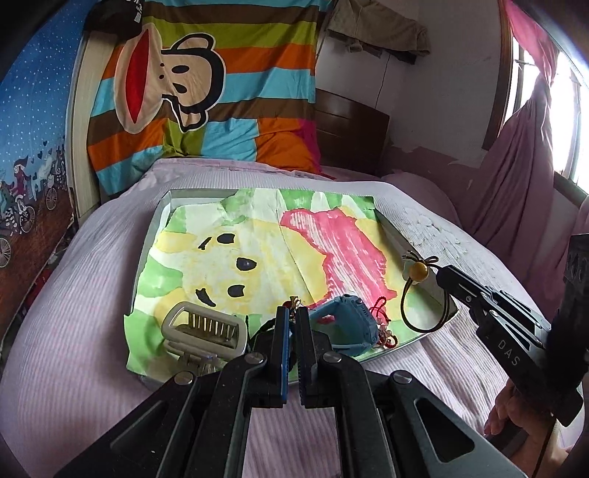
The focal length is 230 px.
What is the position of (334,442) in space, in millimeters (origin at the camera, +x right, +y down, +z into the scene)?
(32, 138, 124)

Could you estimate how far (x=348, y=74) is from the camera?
3.891 ft

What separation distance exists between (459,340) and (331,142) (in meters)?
1.503

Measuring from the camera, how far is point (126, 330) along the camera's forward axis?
113 mm

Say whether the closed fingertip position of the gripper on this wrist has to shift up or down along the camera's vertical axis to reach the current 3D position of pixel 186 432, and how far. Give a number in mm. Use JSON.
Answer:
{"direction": "down", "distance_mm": 16}

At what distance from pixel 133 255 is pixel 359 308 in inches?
9.05

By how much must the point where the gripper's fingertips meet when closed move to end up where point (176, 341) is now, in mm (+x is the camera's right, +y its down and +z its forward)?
(-77, 22, 1)

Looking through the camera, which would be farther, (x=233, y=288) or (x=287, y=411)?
(x=233, y=288)

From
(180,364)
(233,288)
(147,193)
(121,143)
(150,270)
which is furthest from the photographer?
(121,143)

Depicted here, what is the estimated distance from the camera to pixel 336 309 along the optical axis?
0.200 metres

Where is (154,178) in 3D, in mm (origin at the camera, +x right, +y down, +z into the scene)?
(-512, -294, 704)

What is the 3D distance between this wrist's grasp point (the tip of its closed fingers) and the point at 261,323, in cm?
7.6

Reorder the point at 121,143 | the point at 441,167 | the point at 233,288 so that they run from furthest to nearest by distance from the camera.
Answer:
the point at 441,167 > the point at 121,143 > the point at 233,288

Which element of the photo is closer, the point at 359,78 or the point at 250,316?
the point at 250,316

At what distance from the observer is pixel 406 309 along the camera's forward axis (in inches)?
10.29

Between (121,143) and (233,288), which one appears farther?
(121,143)

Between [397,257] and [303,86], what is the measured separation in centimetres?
129.4

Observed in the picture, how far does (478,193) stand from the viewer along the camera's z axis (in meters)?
0.798

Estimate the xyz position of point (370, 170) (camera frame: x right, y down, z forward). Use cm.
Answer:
(61.1, -67.2, 159.4)

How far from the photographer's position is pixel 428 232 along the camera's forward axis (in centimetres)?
39.1

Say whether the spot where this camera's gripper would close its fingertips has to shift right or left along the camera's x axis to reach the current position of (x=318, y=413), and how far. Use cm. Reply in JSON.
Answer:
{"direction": "right", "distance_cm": 2.1}

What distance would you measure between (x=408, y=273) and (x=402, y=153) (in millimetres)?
1578

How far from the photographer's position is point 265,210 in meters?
0.316

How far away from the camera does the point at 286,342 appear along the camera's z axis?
0.087m

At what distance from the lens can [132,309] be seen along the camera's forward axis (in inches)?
5.33

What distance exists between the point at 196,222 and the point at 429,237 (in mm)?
407

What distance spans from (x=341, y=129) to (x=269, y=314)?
156.1 cm
